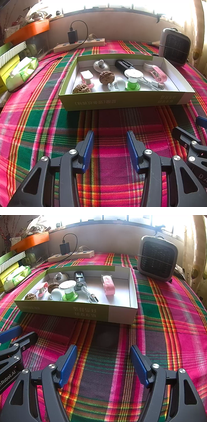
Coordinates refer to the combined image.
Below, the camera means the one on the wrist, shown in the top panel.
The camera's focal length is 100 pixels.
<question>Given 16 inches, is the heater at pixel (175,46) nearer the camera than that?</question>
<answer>yes</answer>
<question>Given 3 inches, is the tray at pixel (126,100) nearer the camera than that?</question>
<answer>no</answer>
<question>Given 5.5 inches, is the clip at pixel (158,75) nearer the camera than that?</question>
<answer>no</answer>
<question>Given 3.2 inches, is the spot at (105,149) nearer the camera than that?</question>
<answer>no</answer>
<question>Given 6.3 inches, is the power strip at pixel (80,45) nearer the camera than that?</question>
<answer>no</answer>
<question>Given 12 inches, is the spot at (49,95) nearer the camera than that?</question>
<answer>yes</answer>
